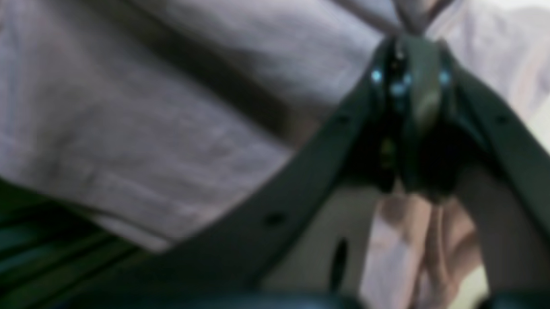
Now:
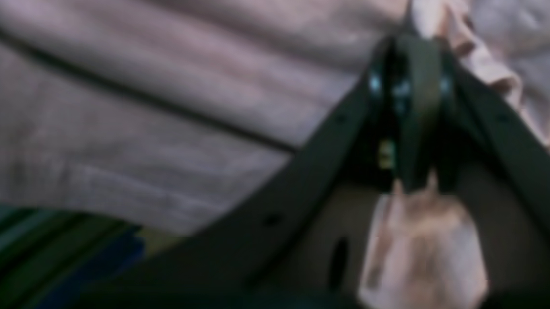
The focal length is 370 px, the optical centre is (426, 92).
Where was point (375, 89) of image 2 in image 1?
on the gripper
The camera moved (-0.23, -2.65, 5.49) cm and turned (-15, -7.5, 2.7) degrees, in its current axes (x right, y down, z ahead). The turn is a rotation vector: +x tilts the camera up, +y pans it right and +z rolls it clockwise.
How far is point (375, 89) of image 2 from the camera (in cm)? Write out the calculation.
Same point in image 1: it moves with the camera, so can't triangulate
Estimated depth ~ 9.3 cm
